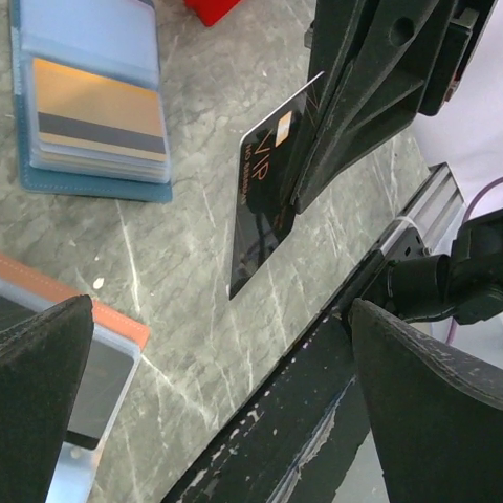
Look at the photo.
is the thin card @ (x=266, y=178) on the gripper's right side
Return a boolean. true
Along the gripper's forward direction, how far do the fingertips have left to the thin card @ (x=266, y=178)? 0.045m
